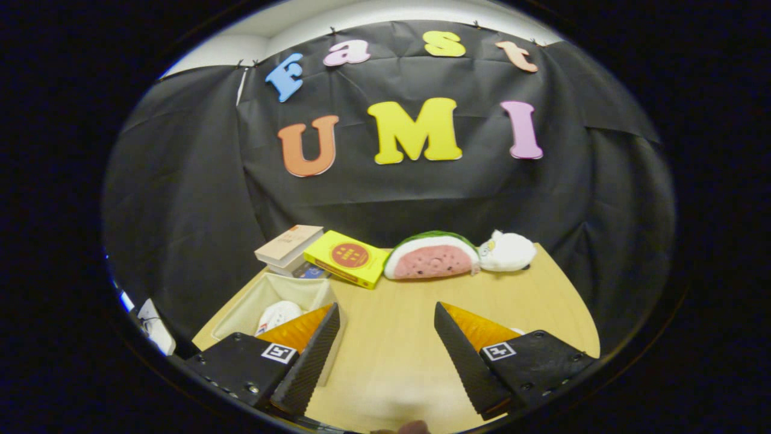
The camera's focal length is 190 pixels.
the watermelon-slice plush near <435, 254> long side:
27.5 centimeters.
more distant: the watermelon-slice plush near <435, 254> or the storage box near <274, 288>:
The watermelon-slice plush.
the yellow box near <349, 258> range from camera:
60.9 centimeters.
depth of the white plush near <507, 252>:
50.1 centimeters.
